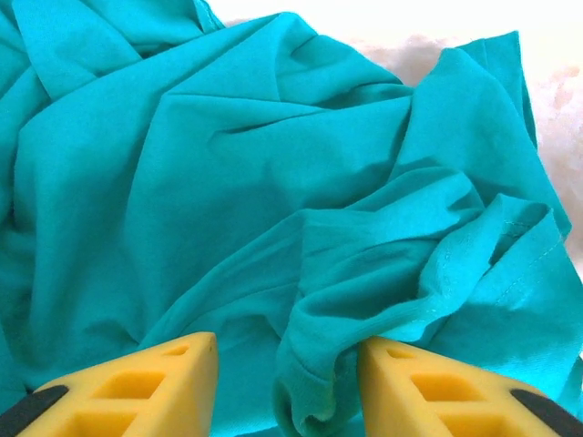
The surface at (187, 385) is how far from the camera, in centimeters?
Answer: ~6.9 centimeters.
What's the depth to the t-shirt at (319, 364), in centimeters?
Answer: ~8.4 centimeters.
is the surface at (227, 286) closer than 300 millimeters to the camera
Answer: Yes.
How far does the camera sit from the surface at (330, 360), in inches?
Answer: ~3.3 inches.
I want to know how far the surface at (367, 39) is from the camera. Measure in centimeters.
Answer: ~23.0 centimeters.
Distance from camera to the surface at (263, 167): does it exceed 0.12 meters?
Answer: Yes.
